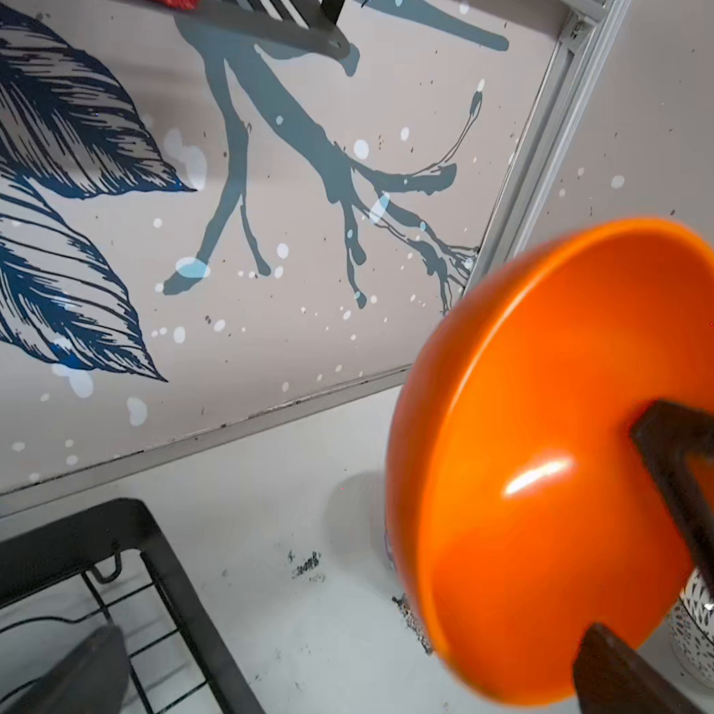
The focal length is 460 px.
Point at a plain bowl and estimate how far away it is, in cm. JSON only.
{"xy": [569, 477], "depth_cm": 15.5}
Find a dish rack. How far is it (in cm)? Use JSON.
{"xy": [147, 520], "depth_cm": 29.9}
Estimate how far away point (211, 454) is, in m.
0.436
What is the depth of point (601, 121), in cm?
50.7
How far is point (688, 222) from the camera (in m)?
0.464
